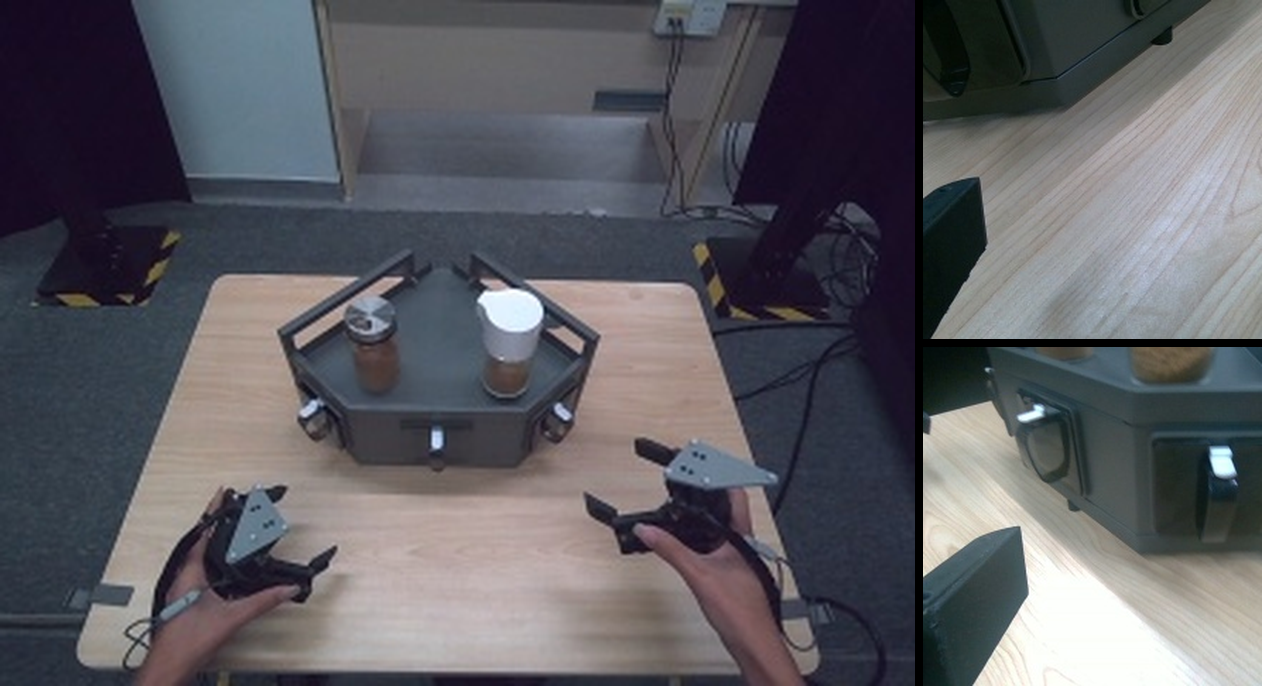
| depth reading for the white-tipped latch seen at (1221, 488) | 16 cm |
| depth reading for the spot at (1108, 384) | 18 cm |
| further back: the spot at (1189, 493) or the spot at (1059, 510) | The spot at (1059, 510) |
